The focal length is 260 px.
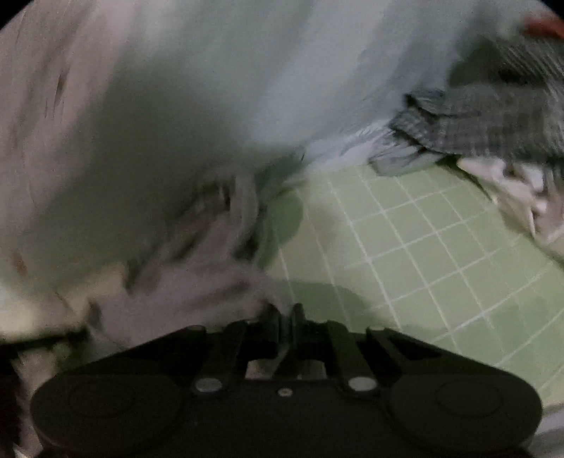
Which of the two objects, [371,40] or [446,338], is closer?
[446,338]

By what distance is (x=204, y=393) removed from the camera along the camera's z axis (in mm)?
51

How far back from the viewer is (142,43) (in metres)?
0.13

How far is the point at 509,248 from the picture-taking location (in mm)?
180

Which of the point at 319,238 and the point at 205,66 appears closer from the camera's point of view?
the point at 205,66

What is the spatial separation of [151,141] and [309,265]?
0.19m

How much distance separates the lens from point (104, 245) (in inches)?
11.12

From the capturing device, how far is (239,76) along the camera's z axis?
0.19 m

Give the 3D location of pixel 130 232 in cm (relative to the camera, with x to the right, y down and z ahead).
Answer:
(-19.5, -1.5, 28.6)

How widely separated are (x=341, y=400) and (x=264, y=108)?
0.817 ft

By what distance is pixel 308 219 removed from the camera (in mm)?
269

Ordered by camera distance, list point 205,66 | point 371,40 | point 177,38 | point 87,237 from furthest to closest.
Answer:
point 87,237
point 371,40
point 205,66
point 177,38

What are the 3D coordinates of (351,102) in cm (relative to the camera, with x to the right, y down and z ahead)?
(7.4, -16.6, 26.8)

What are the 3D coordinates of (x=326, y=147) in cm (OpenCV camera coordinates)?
(4.8, -11.8, 30.3)

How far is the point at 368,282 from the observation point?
0.21 m

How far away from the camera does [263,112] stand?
0.23 m

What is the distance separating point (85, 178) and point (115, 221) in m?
0.07

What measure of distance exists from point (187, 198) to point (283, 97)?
15.4cm

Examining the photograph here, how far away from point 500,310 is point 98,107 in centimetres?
37.1

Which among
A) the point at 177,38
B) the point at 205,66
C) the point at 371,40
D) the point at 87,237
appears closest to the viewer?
the point at 177,38

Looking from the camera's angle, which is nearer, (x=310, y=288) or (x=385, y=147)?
(x=310, y=288)

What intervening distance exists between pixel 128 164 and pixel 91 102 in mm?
76

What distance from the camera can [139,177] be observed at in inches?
9.05
